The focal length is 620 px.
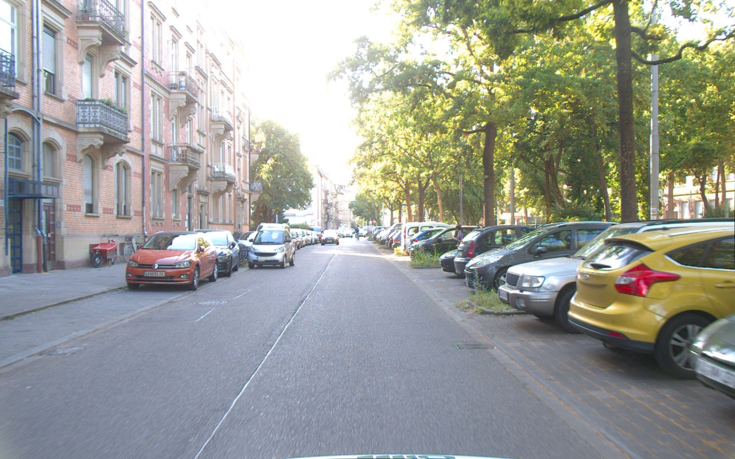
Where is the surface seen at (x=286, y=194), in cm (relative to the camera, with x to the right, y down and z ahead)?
(-1058, -362, 7487)

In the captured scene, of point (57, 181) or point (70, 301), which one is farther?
point (57, 181)

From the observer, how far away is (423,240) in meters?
26.7

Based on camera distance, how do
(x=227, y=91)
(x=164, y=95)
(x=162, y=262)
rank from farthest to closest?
(x=227, y=91) → (x=164, y=95) → (x=162, y=262)

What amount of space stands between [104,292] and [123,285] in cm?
178

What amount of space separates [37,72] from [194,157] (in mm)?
14911

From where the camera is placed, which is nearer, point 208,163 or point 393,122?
point 393,122

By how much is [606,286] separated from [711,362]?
2.18 metres

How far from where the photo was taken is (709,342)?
16.6 ft

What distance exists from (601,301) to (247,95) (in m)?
53.2

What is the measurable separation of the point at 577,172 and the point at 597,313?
100 ft

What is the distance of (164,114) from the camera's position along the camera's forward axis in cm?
3185

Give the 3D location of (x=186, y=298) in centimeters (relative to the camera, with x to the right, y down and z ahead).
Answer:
(-438, 163, 1446)

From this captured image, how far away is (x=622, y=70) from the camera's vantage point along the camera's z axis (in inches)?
474

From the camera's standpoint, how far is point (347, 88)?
77.5ft

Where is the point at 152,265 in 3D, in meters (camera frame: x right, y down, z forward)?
(-5.52, 0.96, 15.48)

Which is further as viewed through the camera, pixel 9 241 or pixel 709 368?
pixel 9 241

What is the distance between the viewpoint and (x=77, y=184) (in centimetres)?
2185

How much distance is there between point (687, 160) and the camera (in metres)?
33.1

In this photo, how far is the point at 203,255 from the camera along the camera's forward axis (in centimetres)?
1667

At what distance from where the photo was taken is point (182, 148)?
3266 cm

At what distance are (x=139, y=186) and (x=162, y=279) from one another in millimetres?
13951

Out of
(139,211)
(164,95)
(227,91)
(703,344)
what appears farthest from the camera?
(227,91)
